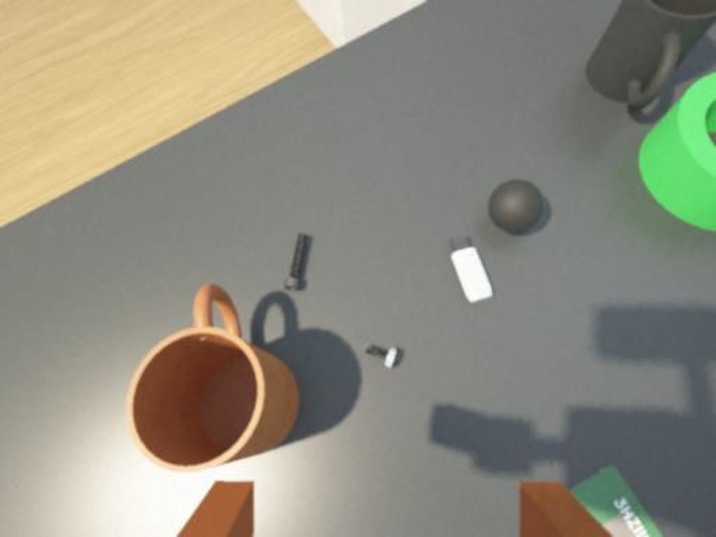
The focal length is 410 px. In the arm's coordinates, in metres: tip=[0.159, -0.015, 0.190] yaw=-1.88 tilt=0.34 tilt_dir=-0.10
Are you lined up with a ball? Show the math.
Ball: pixel (516, 206)
Spot straight below the gripper: (386, 464)
Gap right in the image ≈ 0.094 m
Gap up in the image ≈ 0.171 m
Image right, in the arm's axes = (cos(yaw), sin(yaw)) = (cos(-1.88), sin(-1.88)) = (-0.304, -0.953)
Image up, in the arm's axes = (-sin(yaw), cos(yaw)) = (0.953, -0.304)
Move = gap right * image right + gap up * image up = 0.094 * (-0.304, -0.953) + 0.171 * (0.953, -0.304) = (0.134, -0.142) m
New position = tip + move = (0.159, -0.015) + (0.134, -0.142) = (0.293, -0.157) m
Length of the move = sqrt(0.134^2 + (-0.142)^2) = 0.195 m
Lined up (within 0.02 m)? 0.195 >= 0.02, so no
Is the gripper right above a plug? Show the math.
Plug: pixel (470, 270)
Spot straight below the gripper: (386, 464)
Gap right in the image ≈ 0.064 m
Gap up in the image ≈ 0.132 m
Image right, in the arm's axes = (cos(yaw), sin(yaw)) = (cos(-1.88), sin(-1.88)) = (-0.304, -0.953)
Image up, in the arm's axes = (-sin(yaw), cos(yaw)) = (0.953, -0.304)
Move = gap right * image right + gap up * image up = 0.064 * (-0.304, -0.953) + 0.132 * (0.953, -0.304) = (0.106, -0.101) m
New position = tip + move = (0.159, -0.015) + (0.106, -0.101) = (0.265, -0.116) m
Length of the move = sqrt(0.106^2 + (-0.101)^2) = 0.146 m
Lined up (within 0.02 m)? 0.146 >= 0.02, so no
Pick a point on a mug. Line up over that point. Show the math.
Mug: pixel (209, 395)
Spot straight below the gripper: (386, 464)
Gap right in the image ≈ -0.125 m
Gap up in the image ≈ 0.043 m
Image right, in the arm's axes = (cos(yaw), sin(yaw)) = (cos(-1.88), sin(-1.88)) = (-0.304, -0.953)
Image up, in the arm's axes = (-sin(yaw), cos(yaw)) = (0.953, -0.304)
Move = gap right * image right + gap up * image up = -0.125 * (-0.304, -0.953) + 0.043 * (0.953, -0.304) = (0.079, 0.106) m
New position = tip + move = (0.159, -0.015) + (0.079, 0.106) = (0.238, 0.091) m
Length of the move = sqrt(0.079^2 + 0.106^2) = 0.132 m
Lined up already (within 0.02 m)? 0.132 >= 0.02, so no
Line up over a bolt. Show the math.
Bolt: pixel (382, 354)
Spot straight below the gripper: (386, 464)
Gap right in the image ≈ -0.002 m
Gap up in the image ≈ 0.071 m
Image right, in the arm's axes = (cos(yaw), sin(yaw)) = (cos(-1.88), sin(-1.88)) = (-0.304, -0.953)
Image up, in the arm's axes = (-sin(yaw), cos(yaw)) = (0.953, -0.304)
Move = gap right * image right + gap up * image up = -0.002 * (-0.304, -0.953) + 0.071 * (0.953, -0.304) = (0.068, -0.020) m
New position = tip + move = (0.159, -0.015) + (0.068, -0.020) = (0.227, -0.035) m
Length of the move = sqrt(0.068^2 + (-0.020)^2) = 0.071 m
Lined up already (within 0.02 m)? 0.071 >= 0.02, so no
